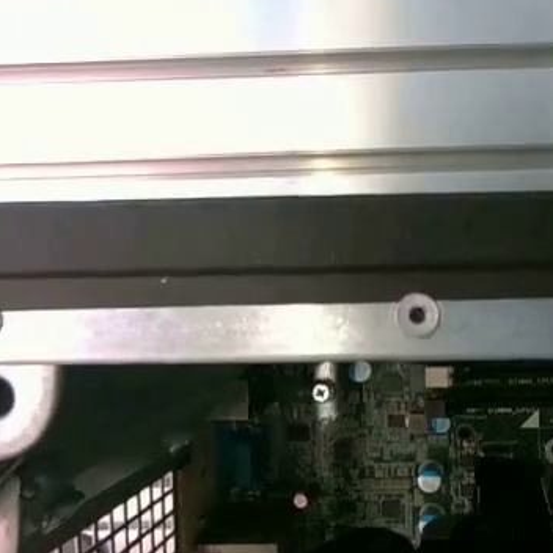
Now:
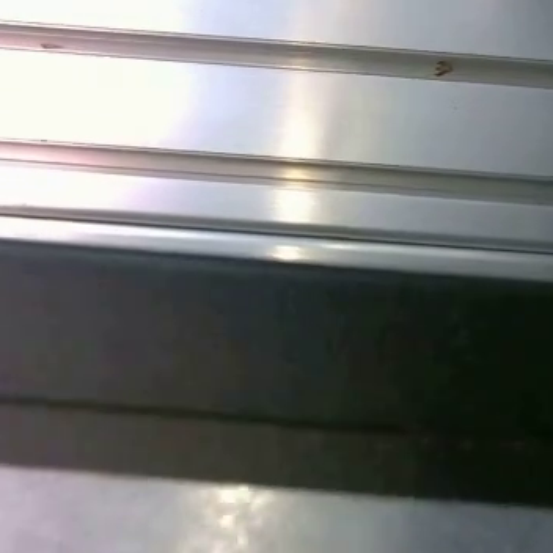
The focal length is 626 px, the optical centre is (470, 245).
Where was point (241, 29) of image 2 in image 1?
[441, 38]
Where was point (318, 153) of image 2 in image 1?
[519, 139]
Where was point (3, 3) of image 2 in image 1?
[239, 37]
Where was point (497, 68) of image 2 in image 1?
out of view
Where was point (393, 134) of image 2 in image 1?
out of view
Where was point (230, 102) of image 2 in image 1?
[439, 103]
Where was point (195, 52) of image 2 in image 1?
[404, 62]
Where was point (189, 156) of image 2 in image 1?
[409, 152]
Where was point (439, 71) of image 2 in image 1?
out of view
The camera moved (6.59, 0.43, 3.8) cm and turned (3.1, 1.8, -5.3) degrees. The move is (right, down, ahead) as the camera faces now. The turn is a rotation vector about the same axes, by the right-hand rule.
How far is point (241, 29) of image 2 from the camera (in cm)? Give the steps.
Match in image 1: (441, 38)
Lens distortion: small
With the camera's turn undone = (441, 38) rotated by (-3.1, -1.8, 5.3) degrees = (439, 72)
Disparity in x = 439 - 241 = 198 px
Pixels from centre = 439 - 470 = -31 px
Depth = (focal length * move right - pixels from centre * move ahead) / disparity = (626 * 6.59 - (-31) * 3.8) / 198 = (4125.34 - (-117.8)) / 198 = 4243.14 / 198 = 21.4 cm
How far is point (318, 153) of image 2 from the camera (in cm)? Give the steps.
Match in image 1: (519, 139)
Lens distortion: small
With the camera's turn undone = (519, 139) rotated by (-3.1, -1.8, 5.3) degrees = (507, 178)
Disparity in x = 507 - 318 = 189 px
Pixels from centre = 507 - 470 = 37 px
Depth = (focal length * move right - pixels from centre * move ahead) / disparity = (626 * 6.59 - 37 * 3.8) / 189 = (4125.34 - 140.6) / 189 = 3984.74 / 189 = 21.1 cm
